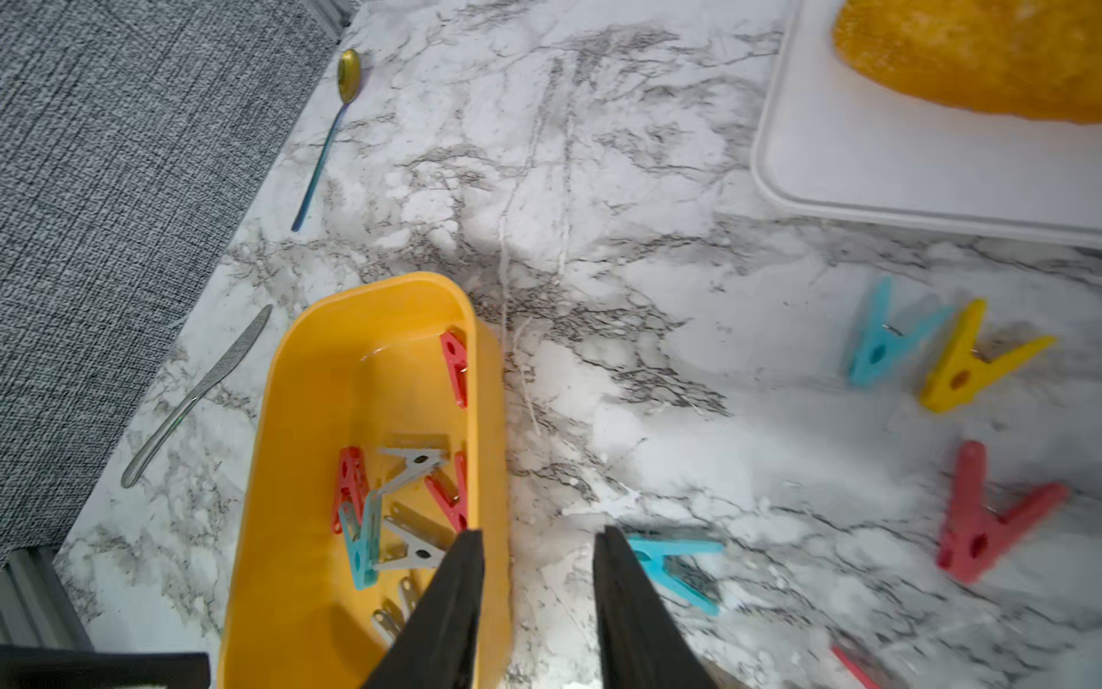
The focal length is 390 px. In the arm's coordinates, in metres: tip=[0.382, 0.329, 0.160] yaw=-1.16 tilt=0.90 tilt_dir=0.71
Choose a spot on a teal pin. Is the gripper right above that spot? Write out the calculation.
Teal pin: at (657, 554)
Spot straight below the gripper: (625, 524)
Gap right in the image ≈ 0.018 m
Gap up in the image ≈ -0.012 m
Image right, in the arm's axes = (cos(yaw), sin(yaw)) = (cos(-1.16), sin(-1.16)) = (0.399, -0.917)
Image up, in the arm's axes = (-sin(yaw), cos(yaw)) = (0.917, 0.399)
Move = gap right × image right + gap up × image up = 0.018 × (0.399, -0.917) + (-0.012) × (0.917, 0.399) = (-0.004, -0.021) m
Goal = tip + move = (0.382, 0.329) + (-0.004, -0.021) = (0.378, 0.308) m
Length of the move = √((-0.004)² + (-0.021)²) = 0.021 m
Lined up (within 0.02 m)? 0.021 ≥ 0.02, so no
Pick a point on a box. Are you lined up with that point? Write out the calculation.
Box: at (333, 358)
Spot straight below the gripper: (625, 524)
Gap right in the image ≈ -0.211 m
Gap up in the image ≈ 0.105 m
Image right, in the arm's axes = (cos(yaw), sin(yaw)) = (cos(-1.16), sin(-1.16)) = (0.399, -0.917)
Image up, in the arm's axes = (-sin(yaw), cos(yaw)) = (0.917, 0.399)
Move = gap right × image right + gap up × image up = -0.211 × (0.399, -0.917) + 0.105 × (0.917, 0.399) = (0.012, 0.235) m
Goal = tip + move = (0.382, 0.329) + (0.012, 0.235) = (0.394, 0.564) m
Length of the move = √(0.012² + 0.235²) = 0.235 m
Lined up (within 0.02 m)? 0.235 ≥ 0.02, so no
